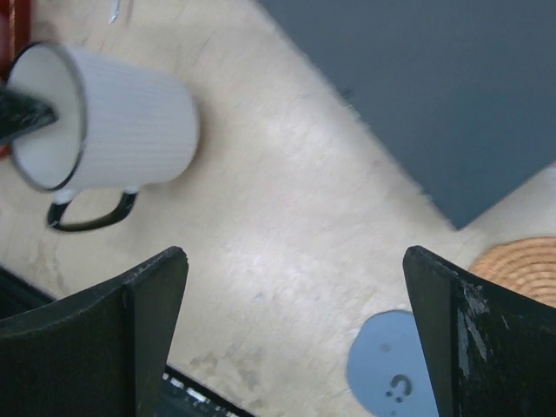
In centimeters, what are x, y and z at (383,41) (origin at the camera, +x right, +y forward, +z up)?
(5.9, 20.9, 9.4)

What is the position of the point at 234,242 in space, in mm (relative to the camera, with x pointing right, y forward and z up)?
(-34, 308, -28)

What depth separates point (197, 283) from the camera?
32.5 cm

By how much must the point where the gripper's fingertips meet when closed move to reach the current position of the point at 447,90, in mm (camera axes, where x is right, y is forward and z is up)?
(84, 47, 80)

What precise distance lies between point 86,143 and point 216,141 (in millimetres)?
112

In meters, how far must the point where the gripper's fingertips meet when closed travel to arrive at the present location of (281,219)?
0.14

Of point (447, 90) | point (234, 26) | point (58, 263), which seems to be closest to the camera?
point (447, 90)

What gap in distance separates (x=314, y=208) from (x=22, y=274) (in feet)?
1.14

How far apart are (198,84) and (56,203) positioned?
14.1cm

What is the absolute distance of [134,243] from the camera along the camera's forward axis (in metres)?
0.35

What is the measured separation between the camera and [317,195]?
0.28m

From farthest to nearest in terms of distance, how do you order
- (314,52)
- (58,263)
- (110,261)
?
(58,263), (110,261), (314,52)

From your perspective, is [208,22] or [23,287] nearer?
[208,22]

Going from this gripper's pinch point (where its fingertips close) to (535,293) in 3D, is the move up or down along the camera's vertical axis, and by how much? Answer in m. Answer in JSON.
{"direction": "down", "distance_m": 0.033}

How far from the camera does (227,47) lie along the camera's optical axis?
0.30 metres

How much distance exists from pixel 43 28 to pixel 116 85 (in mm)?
232

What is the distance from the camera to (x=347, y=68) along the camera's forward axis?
219 millimetres

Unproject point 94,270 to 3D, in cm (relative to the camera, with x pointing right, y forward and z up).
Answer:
(-18.0, 37.8, -6.1)

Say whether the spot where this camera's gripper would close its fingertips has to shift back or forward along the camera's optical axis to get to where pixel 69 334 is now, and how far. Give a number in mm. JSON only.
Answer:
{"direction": "back", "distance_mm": 73}

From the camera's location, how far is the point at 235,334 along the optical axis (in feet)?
1.02

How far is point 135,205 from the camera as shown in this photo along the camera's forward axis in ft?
1.15

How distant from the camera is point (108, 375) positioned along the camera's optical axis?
0.295 ft

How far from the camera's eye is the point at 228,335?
31.6 cm

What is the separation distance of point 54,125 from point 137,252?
0.13 metres

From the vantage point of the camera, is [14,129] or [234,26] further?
[234,26]

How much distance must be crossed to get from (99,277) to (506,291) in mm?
368

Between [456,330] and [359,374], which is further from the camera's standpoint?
[359,374]
